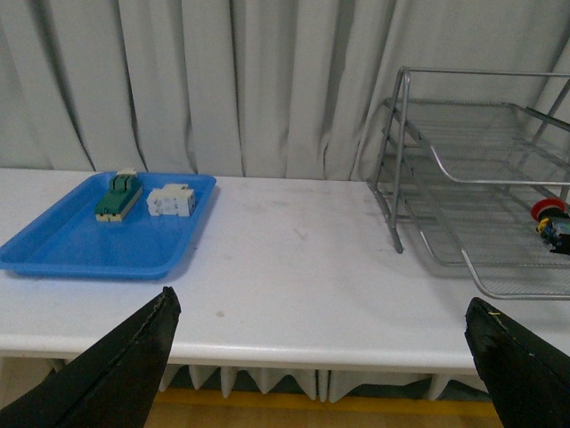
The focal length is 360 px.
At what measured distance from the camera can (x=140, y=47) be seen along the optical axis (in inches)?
25.35

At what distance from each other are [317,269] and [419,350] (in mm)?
181

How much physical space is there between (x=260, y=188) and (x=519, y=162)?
518 mm

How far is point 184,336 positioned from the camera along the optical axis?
1.373 ft

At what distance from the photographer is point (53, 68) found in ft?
2.25

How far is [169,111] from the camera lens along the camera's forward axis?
0.71 meters

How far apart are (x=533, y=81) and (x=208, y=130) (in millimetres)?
611

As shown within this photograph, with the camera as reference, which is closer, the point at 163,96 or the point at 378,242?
the point at 378,242

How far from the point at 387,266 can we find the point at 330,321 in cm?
14.9

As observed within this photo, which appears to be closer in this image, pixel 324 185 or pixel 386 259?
pixel 386 259

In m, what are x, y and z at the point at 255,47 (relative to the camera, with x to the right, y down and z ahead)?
(-0.053, -0.309, 0.638)

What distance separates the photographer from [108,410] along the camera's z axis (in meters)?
0.07

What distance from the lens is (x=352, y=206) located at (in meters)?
0.70

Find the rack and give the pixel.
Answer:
[419,170]

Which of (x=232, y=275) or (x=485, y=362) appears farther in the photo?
(x=232, y=275)

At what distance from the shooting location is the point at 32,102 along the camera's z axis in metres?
0.70

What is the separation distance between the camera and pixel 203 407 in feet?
3.27

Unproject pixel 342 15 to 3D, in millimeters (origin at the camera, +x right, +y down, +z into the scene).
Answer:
(100, -353, 613)
